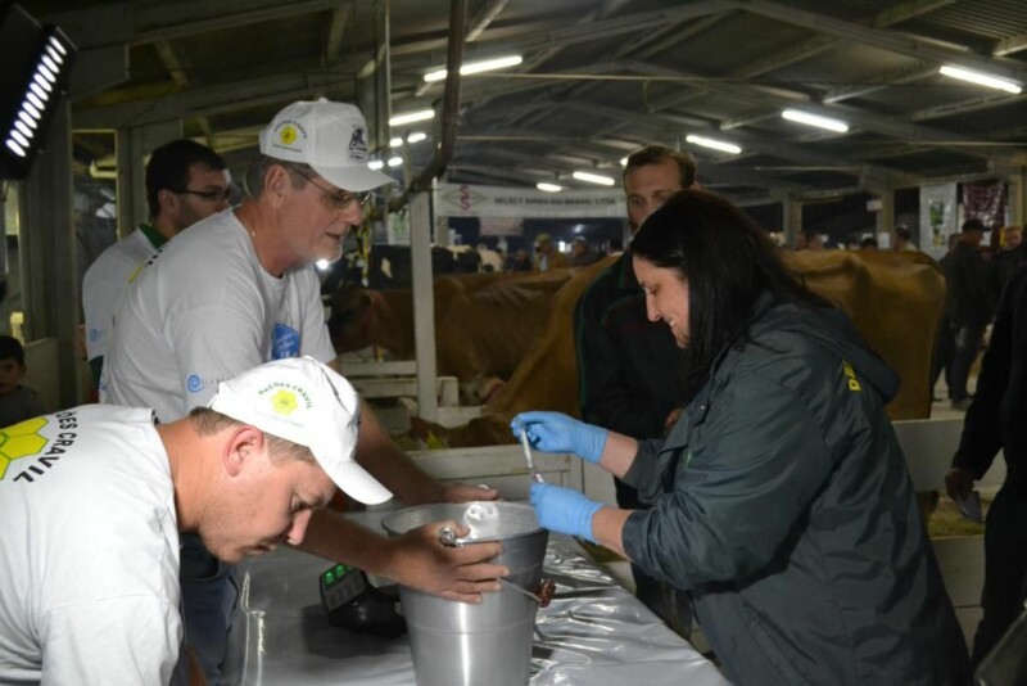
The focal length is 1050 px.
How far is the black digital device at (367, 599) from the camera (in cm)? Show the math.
Opposite edges: (319, 591), (400, 609)
True size: about 16.0 cm
Apparent size = sqrt((400 - 319)^2 + (609 - 591)^2) = 83 px
Distance = focal length * true size / apparent size = 1050 * 16.0 / 83 = 202.4 cm
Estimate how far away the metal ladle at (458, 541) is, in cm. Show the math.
Opposite edges: (439, 530), (548, 601)
True size: about 21.4 cm
Apparent size = sqrt((548 - 439)^2 + (601 - 530)^2) = 130 px
Distance = focal length * true size / apparent size = 1050 * 21.4 / 130 = 172.8 cm
